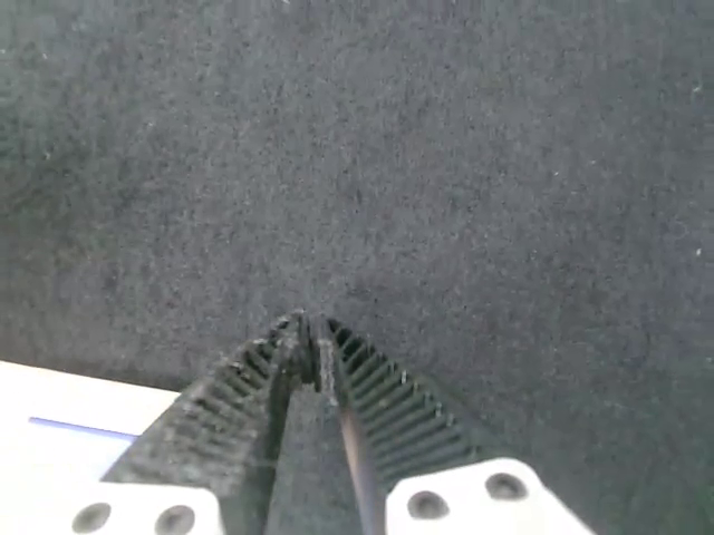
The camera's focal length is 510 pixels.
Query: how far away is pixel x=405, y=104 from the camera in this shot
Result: 0.149m.
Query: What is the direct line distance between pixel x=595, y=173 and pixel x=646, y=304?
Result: 0.042m.
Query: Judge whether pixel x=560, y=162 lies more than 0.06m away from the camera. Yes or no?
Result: Yes.
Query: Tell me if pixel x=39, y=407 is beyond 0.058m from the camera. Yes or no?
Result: Yes.
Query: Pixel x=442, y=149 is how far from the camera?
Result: 0.149m.
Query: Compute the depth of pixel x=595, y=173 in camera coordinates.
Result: 0.150m.
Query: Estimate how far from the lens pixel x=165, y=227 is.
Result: 0.147m.
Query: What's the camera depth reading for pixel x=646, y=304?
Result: 0.150m.
